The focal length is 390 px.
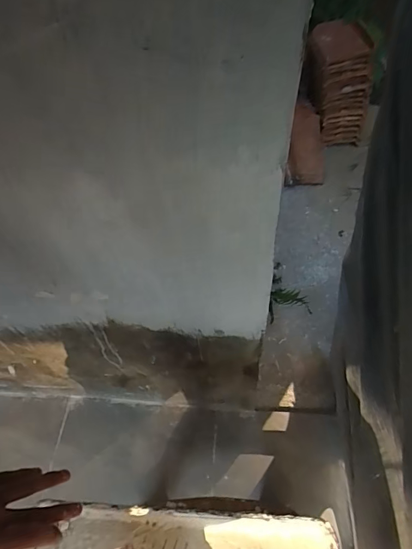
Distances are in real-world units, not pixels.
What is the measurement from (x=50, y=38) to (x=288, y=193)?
50.81 inches

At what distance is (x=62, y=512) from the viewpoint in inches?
15.73

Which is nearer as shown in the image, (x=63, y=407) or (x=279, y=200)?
(x=279, y=200)

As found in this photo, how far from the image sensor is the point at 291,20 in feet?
0.950

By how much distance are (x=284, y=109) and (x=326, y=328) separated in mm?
899

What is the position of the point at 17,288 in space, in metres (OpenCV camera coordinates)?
(-0.304, 0.023, 0.622)

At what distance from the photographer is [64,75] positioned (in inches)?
12.66

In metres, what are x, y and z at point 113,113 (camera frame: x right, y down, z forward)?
(-0.085, -0.149, 0.355)

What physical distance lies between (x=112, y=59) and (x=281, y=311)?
953mm

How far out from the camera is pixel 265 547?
0.437 meters

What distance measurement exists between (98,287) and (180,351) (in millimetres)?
242

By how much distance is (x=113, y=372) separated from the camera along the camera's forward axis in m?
0.883

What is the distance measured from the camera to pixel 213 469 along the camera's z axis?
0.918 m

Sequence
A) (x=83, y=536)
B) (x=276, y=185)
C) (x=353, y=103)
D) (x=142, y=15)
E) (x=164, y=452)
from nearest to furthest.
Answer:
(x=142, y=15) < (x=276, y=185) < (x=83, y=536) < (x=164, y=452) < (x=353, y=103)

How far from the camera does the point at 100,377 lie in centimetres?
91.7

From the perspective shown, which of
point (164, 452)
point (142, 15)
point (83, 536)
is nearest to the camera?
point (142, 15)

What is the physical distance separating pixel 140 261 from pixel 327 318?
0.779 m

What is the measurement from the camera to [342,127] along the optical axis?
4.996 feet

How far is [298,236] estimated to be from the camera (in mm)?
1375

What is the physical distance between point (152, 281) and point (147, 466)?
0.591m

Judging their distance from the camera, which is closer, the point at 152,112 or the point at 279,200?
the point at 152,112

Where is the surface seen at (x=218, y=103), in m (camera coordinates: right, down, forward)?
(0.011, -0.151, 0.339)

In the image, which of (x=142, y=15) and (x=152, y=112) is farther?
(x=152, y=112)
